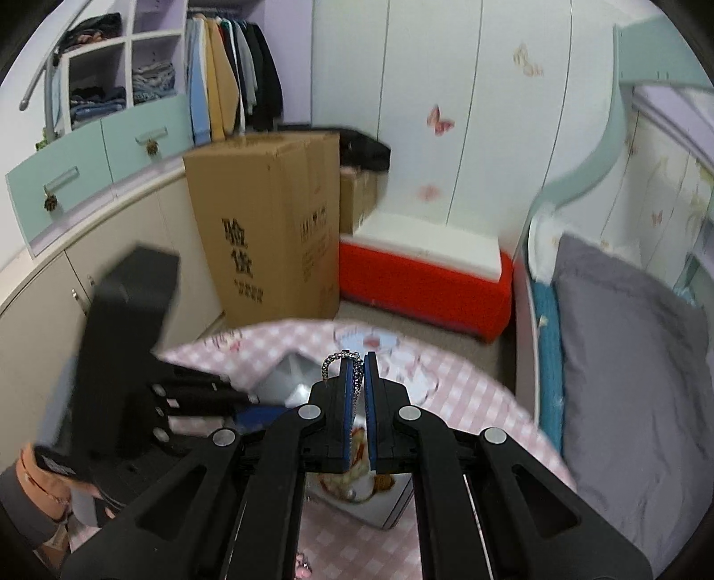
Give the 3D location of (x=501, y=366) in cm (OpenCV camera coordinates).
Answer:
(65.6, 33.7, 108.1)

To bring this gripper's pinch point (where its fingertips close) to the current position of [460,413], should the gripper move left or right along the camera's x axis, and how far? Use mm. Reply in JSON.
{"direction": "right", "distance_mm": 107}

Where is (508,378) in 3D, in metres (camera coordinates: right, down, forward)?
(0.671, 0.382, 1.033)

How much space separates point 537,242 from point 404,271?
23.46 inches

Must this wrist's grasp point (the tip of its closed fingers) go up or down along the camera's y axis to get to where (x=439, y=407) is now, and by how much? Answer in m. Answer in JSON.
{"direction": "down", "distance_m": 0.081}

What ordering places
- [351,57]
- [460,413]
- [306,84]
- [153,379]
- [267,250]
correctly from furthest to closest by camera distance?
[306,84] → [351,57] → [267,250] → [460,413] → [153,379]

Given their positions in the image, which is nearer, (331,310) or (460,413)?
(460,413)

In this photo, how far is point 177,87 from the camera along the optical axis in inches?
26.38

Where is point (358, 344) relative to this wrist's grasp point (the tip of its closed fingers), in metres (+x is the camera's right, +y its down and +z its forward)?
(0.003, 0.025, 0.187)

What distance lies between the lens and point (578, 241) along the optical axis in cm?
80.8

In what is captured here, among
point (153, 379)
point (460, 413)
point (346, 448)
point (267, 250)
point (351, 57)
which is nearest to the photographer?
point (346, 448)

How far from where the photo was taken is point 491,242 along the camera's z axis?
1157mm

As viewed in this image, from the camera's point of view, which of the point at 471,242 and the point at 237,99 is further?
the point at 471,242

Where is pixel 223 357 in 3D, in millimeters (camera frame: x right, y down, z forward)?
(-154, 78, 292)

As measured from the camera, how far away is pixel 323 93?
1061 mm

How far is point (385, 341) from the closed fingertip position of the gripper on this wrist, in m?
0.19

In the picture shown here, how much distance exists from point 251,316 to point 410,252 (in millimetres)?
698

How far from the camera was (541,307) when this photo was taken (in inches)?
30.90

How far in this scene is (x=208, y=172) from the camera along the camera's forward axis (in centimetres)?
70.1

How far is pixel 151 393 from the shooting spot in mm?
117

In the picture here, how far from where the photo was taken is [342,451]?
6.9 cm

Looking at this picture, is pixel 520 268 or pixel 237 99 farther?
pixel 520 268

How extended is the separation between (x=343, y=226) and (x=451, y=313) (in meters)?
0.58

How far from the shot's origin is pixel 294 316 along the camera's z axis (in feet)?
3.13

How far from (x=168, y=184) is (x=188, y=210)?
14.0 cm

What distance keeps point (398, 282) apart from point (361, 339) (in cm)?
83.6

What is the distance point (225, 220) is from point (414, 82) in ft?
3.10
